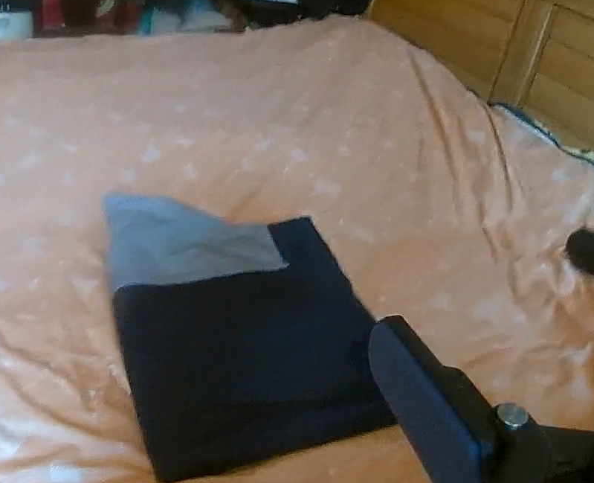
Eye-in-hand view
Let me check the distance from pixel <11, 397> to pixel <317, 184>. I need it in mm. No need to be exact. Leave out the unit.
534
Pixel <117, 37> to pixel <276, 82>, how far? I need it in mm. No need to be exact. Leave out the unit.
527
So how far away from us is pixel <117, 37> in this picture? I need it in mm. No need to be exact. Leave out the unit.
1164
